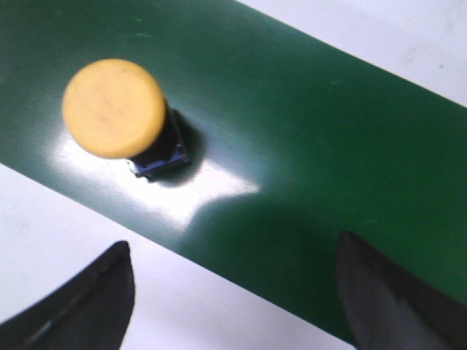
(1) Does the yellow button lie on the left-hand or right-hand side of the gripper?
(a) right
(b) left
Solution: (b)
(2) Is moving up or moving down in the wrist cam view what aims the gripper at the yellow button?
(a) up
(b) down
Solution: (a)
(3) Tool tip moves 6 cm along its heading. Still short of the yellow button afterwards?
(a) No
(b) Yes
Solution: (a)
